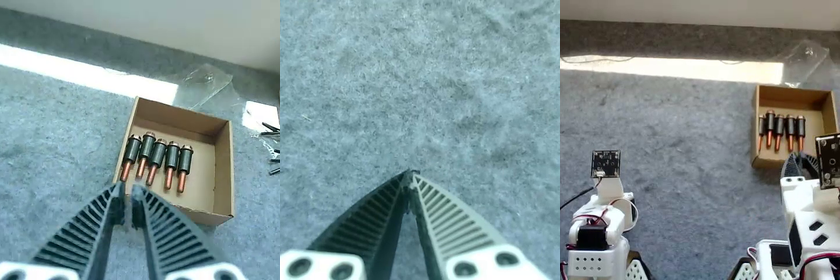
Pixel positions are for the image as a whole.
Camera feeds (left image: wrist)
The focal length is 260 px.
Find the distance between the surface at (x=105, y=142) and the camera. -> 40 cm from the camera.
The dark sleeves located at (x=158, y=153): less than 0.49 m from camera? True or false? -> True
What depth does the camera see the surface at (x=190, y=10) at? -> It's about 48 cm away.
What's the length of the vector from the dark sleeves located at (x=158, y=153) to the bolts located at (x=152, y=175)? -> Roughly 4 cm in a straight line.
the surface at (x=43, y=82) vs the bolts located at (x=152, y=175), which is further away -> The surface at (x=43, y=82), it's more distant.
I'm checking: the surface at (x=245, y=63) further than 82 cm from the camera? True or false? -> False
